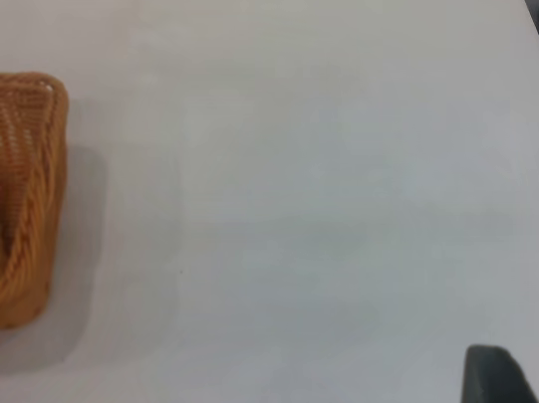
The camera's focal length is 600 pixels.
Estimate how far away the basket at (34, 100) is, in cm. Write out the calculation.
Actual size ~ 18.0 cm
Edges: (34, 73), (34, 317)
Apparent size = 317 - 73 = 244 px
Distance from the camera = focal length * actual size / apparent size = 600 * 18.0 / 244 = 44.3 cm
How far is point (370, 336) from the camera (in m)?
0.447
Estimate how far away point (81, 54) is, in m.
0.591
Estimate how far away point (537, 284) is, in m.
0.473
